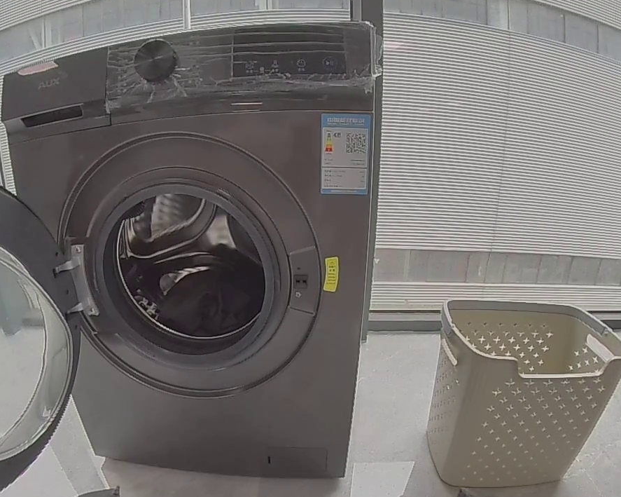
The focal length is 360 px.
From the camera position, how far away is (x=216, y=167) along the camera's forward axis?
0.52 meters

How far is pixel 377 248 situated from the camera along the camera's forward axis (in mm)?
1333

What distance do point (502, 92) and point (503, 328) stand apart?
0.84 meters

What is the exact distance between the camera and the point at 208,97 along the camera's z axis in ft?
1.56

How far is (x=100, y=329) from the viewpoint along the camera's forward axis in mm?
588

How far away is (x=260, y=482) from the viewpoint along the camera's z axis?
67.6 cm

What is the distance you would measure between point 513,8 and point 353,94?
3.575ft

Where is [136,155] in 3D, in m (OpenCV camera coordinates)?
(-0.254, -0.144, 0.507)

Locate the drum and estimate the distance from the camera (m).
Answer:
(202,298), 0.631 m

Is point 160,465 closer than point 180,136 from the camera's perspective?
No

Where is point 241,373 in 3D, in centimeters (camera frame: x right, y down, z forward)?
(-12.1, 21.8, 60.6)

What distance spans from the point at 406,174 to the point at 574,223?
30.03 inches

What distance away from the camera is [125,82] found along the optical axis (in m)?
0.47

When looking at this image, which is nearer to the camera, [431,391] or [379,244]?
[431,391]

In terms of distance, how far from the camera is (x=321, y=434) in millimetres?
640

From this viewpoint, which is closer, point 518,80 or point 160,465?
point 160,465

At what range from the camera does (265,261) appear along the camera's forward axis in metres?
0.55

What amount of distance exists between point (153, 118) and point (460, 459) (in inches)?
32.57
